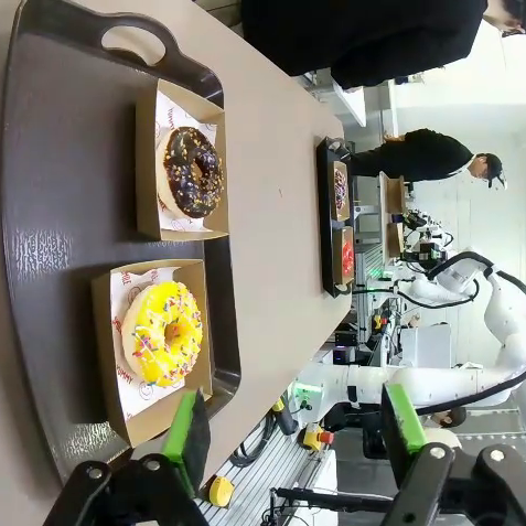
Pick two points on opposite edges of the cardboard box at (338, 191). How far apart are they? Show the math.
Actual size ~ 14.9 cm
Edge pixels: (336, 161), (341, 220)
Apparent size = sqrt((341 - 336)**2 + (220 - 161)**2) = 59 px
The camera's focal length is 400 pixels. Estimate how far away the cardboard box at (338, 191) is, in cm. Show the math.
Depth = focal length * actual size / apparent size = 400 * 14.9 / 59 = 101.0 cm
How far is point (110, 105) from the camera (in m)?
0.303
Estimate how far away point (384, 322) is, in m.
2.986
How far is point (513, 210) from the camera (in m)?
4.231
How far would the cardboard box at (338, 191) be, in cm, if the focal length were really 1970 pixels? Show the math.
Depth = focal length * actual size / apparent size = 1970 * 14.9 / 59 = 497.5 cm
